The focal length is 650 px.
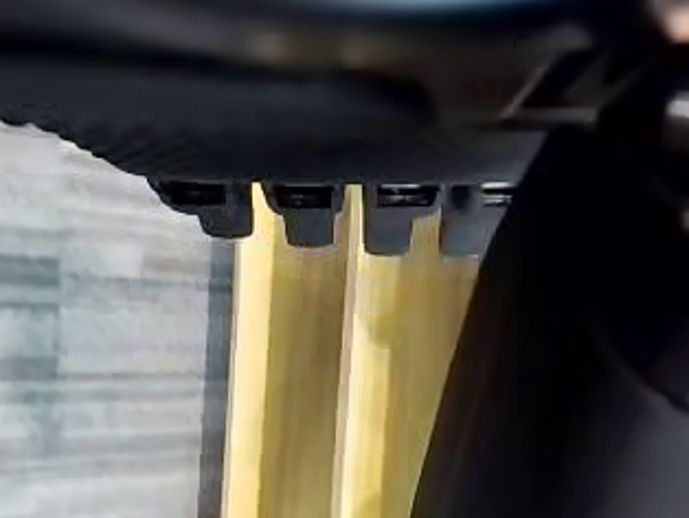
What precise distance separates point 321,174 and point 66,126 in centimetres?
2.7

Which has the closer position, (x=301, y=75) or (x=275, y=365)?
(x=301, y=75)

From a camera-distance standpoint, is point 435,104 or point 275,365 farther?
point 275,365

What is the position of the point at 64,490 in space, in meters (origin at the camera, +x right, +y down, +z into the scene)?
(-0.262, 0.218, 0.608)

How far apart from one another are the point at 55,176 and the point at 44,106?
0.580 m

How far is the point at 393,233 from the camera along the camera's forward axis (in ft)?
0.410

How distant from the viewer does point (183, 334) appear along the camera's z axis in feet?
2.179

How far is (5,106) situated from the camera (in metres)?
0.064

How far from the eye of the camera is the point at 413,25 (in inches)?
1.85

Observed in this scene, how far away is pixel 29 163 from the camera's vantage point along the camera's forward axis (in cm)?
58.1

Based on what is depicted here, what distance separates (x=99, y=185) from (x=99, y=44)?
1.970 feet

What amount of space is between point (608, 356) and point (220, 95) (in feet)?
0.123

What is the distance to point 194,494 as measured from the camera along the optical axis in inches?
26.78

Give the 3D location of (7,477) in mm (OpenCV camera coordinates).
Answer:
(-301, 196, 581)

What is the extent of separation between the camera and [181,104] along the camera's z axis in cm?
5.9

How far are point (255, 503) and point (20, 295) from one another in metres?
0.275

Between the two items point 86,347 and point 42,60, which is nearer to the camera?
point 42,60

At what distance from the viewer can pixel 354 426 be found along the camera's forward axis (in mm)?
398

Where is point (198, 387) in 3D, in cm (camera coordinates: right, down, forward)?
(-15.2, 13.4, 67.6)

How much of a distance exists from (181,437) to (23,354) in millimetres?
175

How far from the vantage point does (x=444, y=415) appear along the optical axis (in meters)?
0.067
